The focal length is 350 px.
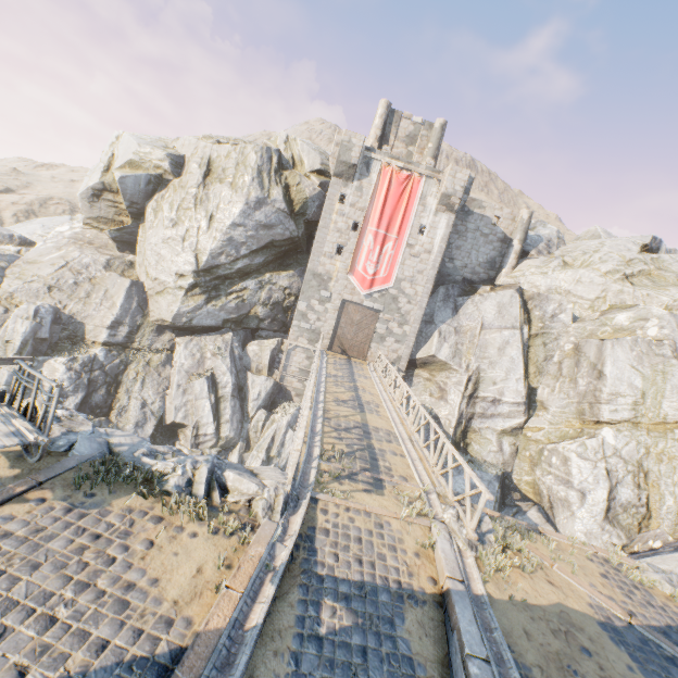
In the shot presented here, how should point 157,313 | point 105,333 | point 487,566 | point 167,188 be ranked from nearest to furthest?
point 487,566
point 105,333
point 157,313
point 167,188

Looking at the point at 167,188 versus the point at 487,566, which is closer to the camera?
the point at 487,566

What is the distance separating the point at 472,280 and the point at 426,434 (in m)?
13.1

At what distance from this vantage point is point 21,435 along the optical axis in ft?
19.0

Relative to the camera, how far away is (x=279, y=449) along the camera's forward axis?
76.5ft

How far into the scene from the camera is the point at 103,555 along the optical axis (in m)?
5.10

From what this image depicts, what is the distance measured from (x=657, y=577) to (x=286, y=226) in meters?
25.0

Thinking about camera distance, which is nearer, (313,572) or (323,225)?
(313,572)

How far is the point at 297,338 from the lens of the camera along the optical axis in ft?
83.9

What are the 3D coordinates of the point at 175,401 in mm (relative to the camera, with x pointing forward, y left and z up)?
(23081, 10831, -4139)

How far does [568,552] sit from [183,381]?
2235 cm

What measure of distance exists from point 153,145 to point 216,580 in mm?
32313

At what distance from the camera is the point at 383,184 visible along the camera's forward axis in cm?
2391

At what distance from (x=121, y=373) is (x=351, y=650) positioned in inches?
913

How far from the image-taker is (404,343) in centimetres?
2581

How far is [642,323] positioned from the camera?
20998 millimetres

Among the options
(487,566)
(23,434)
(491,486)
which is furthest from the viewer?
(491,486)

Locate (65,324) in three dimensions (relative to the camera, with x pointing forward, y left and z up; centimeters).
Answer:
(2324, 1815, 98)

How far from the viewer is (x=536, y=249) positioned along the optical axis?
28.1 m

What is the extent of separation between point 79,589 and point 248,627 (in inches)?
88.9

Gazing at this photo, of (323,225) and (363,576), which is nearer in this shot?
(363,576)

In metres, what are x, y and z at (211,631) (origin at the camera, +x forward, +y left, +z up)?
(4.34, 1.60, -3.67)

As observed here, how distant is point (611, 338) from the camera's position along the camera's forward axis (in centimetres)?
2193
